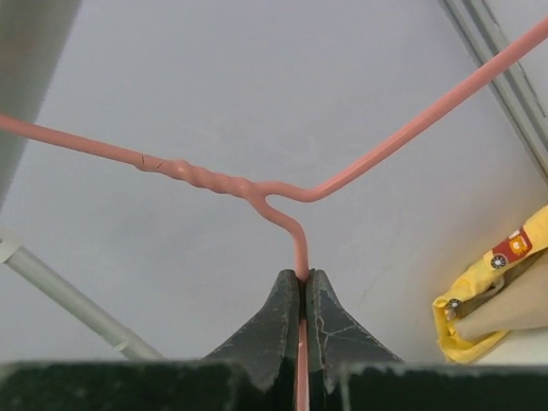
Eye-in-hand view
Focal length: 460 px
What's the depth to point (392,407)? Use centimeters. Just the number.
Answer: 3.1
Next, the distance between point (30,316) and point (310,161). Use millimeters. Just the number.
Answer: 404
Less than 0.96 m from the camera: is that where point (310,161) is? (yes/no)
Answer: Yes
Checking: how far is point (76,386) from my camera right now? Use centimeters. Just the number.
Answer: 3.4
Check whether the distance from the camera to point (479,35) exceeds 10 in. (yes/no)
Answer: Yes
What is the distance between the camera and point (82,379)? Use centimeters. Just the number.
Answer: 3.4
